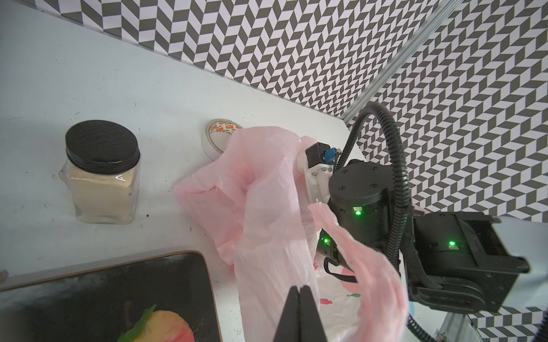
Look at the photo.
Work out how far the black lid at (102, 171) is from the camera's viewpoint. Around 6.0 inches.
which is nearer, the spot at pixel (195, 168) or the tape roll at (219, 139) The spot at pixel (195, 168).
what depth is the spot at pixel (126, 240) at Around 8.4 inches.
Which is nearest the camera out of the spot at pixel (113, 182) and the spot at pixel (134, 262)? The spot at pixel (113, 182).
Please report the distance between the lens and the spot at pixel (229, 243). Around 10.1 inches.
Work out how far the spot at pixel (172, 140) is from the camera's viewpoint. Around 12.2 inches.
